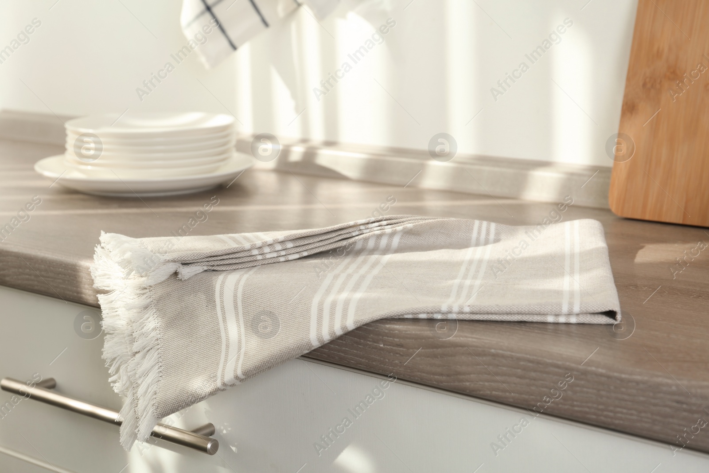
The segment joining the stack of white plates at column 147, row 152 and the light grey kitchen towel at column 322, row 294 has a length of 45.4 cm.
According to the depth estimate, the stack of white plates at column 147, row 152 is 115.3 cm from the camera.
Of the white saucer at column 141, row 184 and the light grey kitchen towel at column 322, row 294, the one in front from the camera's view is the light grey kitchen towel.
